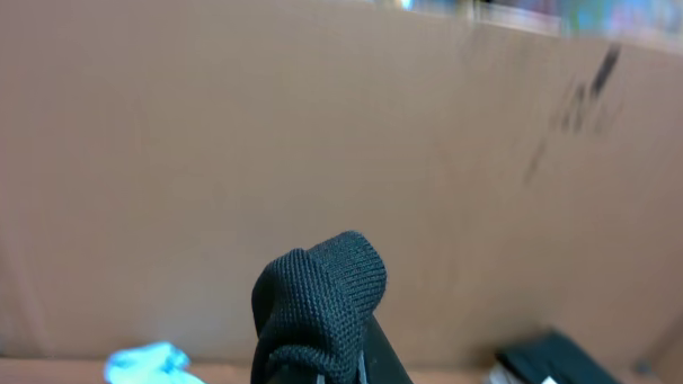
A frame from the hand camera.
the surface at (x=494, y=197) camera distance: 64.3 centimeters
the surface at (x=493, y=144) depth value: 58.6 centimeters
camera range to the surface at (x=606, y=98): 56.6 centimeters
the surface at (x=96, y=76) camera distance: 48.5 centimeters
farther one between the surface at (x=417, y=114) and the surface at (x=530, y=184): the surface at (x=530, y=184)
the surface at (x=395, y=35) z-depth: 48.7 centimeters
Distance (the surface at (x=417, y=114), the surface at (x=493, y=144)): 14.2 centimeters
